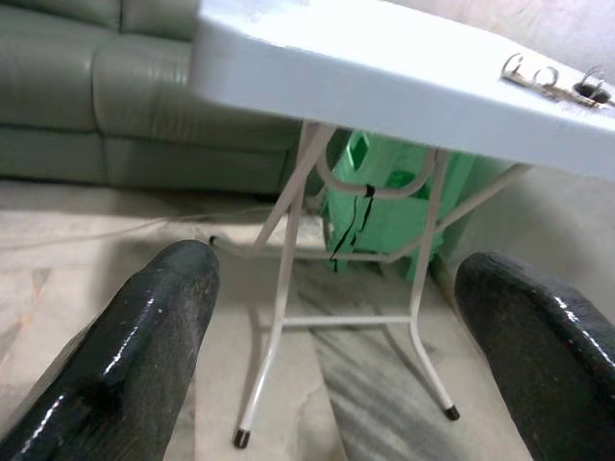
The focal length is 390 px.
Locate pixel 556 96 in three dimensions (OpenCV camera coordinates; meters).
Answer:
(0.215, -0.118, 0.348)

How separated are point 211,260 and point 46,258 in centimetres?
102.6

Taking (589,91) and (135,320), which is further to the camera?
(589,91)

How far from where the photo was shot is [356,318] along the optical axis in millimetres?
900

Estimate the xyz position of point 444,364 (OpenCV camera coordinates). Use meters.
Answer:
(0.328, 0.349, 0.995)

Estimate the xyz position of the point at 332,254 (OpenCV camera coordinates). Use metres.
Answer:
(0.045, 0.071, 1.090)

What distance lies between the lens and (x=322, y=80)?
0.234 m

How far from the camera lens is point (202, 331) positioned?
0.090 m

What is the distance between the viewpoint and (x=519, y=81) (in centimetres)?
35.5

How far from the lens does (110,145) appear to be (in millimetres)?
1008

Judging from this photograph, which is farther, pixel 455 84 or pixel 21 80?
pixel 21 80

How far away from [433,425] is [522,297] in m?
0.922

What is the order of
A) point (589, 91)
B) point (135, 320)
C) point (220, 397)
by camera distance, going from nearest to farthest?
point (135, 320) < point (589, 91) < point (220, 397)

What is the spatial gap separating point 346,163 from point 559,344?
114.3 centimetres

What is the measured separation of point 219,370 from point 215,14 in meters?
0.757

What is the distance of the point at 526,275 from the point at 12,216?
1209 mm

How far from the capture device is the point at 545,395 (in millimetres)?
69

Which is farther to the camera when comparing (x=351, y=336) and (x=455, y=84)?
(x=351, y=336)

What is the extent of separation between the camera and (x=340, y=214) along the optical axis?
1137 mm

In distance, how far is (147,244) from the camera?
1031 millimetres

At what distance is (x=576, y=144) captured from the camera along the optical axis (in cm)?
29.9

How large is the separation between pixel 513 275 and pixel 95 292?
98.2cm

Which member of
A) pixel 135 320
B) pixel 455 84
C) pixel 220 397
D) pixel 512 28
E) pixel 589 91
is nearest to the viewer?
pixel 135 320
